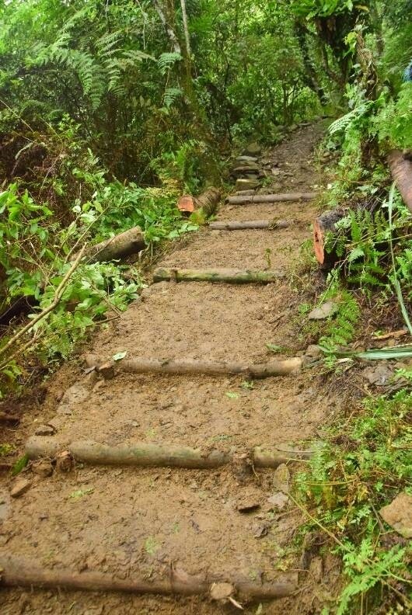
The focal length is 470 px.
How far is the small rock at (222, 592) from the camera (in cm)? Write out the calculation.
Edges: (209, 591), (235, 591)
Physical size ~ 10.4 cm
Apparent size = 235 - 209 = 26 px
Distance from the camera = focal length * physical size / apparent size = 470 * 10.4 / 26 = 188.0 cm
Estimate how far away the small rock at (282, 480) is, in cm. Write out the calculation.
Edges: (284, 463), (282, 492)
Physical size ~ 14.6 cm
Apparent size = sqrt((284 - 282)**2 + (492 - 463)**2) = 29 px
Distance from the camera = focal length * physical size / apparent size = 470 * 14.6 / 29 = 236.6 cm
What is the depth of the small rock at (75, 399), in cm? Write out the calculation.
Edges: (57, 412), (85, 386)
Physical size ~ 26.7 cm
Apparent size = sqrt((85 - 57)**2 + (412 - 386)**2) = 38 px
Distance from the camera = focal length * physical size / apparent size = 470 * 26.7 / 38 = 330.2 cm
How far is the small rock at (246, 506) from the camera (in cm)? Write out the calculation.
Edges: (236, 508), (260, 505)
Physical size ~ 11.9 cm
Apparent size = sqrt((260 - 236)**2 + (508 - 505)**2) = 24 px
Distance from the camera = focal length * physical size / apparent size = 470 * 11.9 / 24 = 233.0 cm
